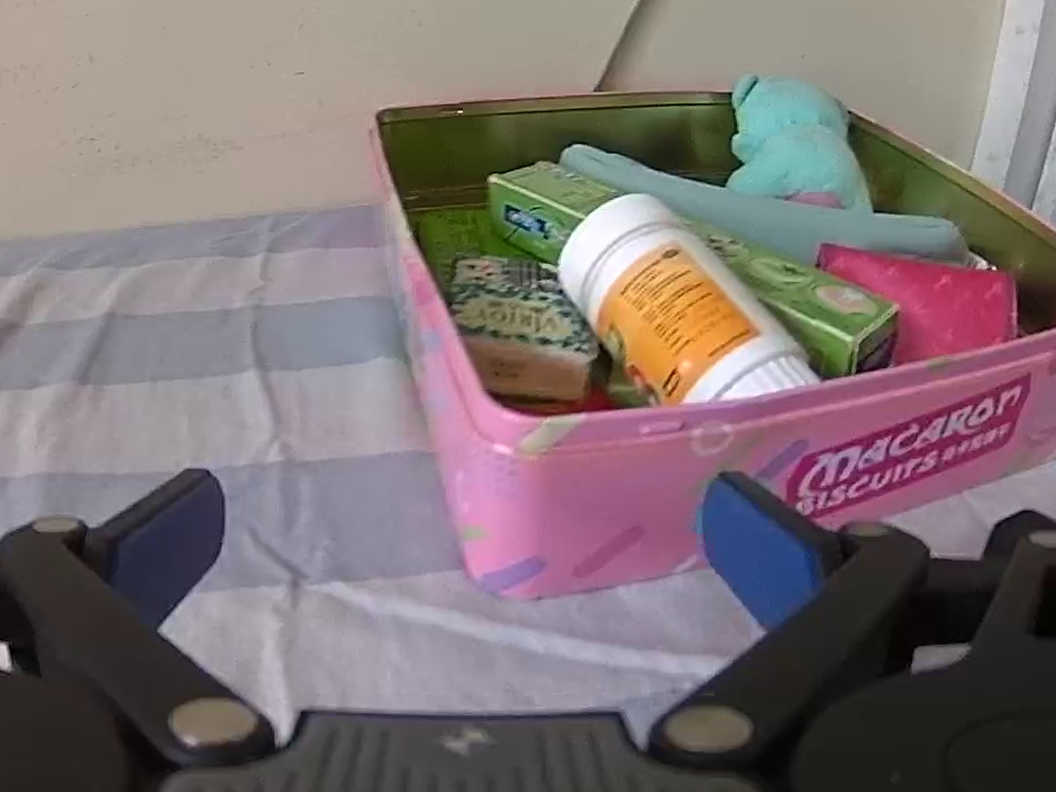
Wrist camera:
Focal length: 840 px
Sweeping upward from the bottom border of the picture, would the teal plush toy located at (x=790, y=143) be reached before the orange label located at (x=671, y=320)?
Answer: No
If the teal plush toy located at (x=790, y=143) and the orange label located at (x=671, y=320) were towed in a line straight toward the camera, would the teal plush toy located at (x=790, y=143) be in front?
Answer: No
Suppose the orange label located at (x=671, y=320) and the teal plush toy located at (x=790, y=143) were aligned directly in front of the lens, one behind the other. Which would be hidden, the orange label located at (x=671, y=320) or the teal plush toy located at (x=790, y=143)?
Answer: The teal plush toy
